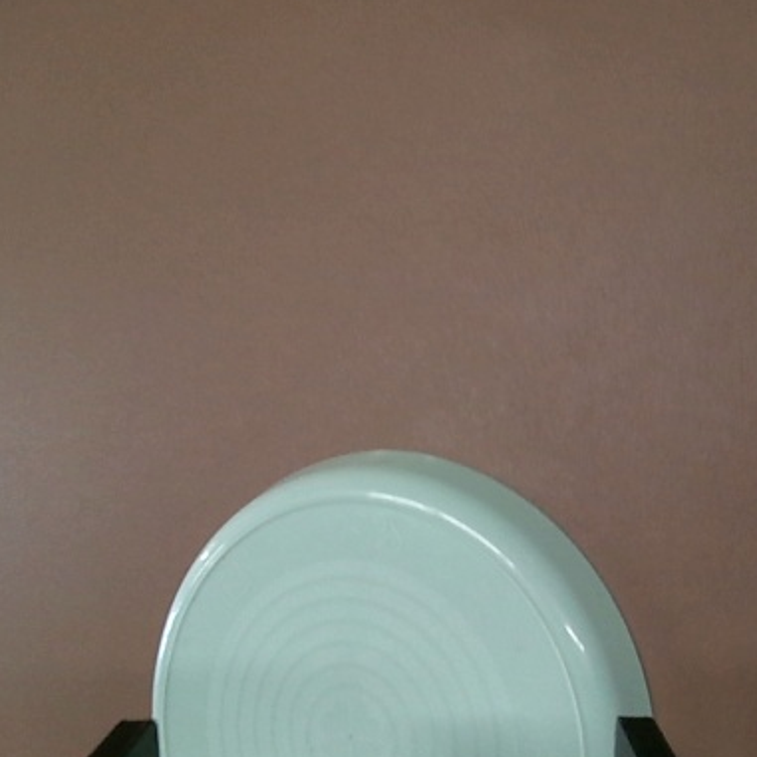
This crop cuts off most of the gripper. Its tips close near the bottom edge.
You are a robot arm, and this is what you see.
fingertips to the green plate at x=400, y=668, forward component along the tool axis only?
About 7.0 cm.
